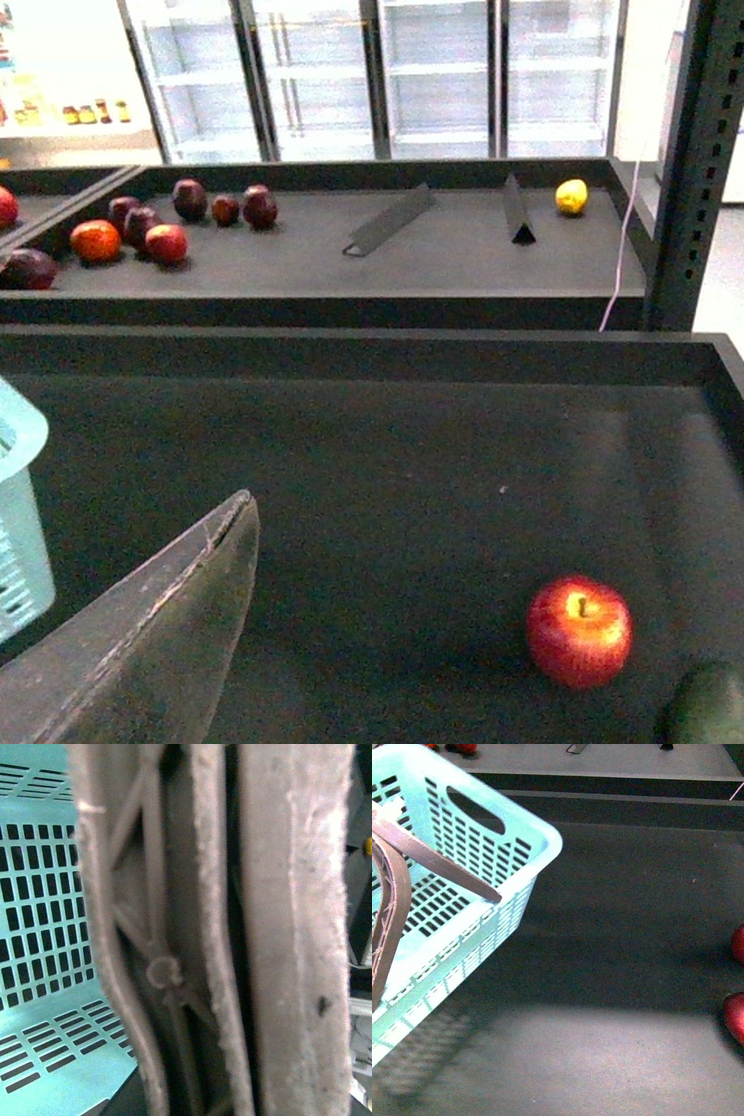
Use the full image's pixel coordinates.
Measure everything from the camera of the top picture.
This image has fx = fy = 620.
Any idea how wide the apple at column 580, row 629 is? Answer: 8.0 centimeters
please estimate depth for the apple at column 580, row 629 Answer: 46.5 centimeters
